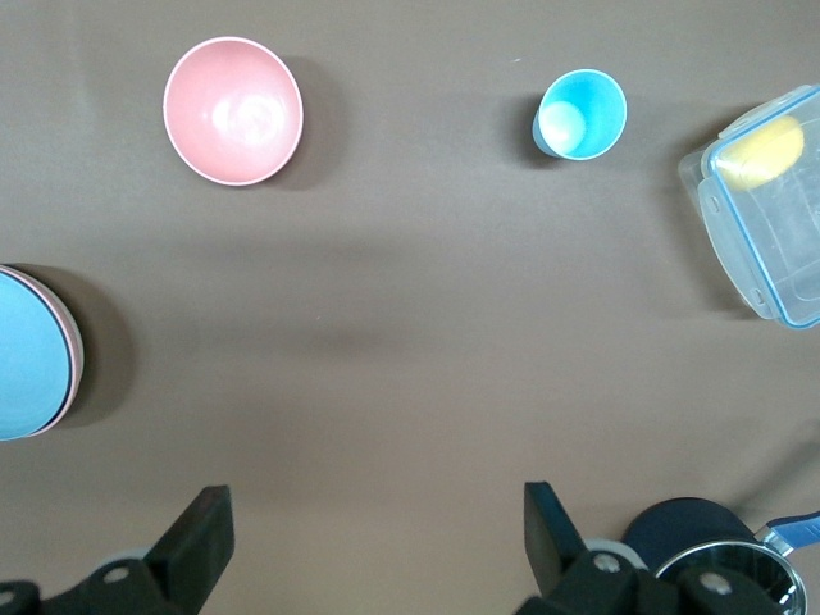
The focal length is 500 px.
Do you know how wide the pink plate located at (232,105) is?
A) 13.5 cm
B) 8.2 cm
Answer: A) 13.5 cm
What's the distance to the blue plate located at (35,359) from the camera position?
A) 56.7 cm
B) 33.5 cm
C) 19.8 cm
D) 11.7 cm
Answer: A) 56.7 cm
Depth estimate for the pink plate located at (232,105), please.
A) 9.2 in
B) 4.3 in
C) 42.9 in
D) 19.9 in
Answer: D) 19.9 in
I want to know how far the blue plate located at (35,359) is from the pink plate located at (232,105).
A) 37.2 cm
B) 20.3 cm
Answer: A) 37.2 cm
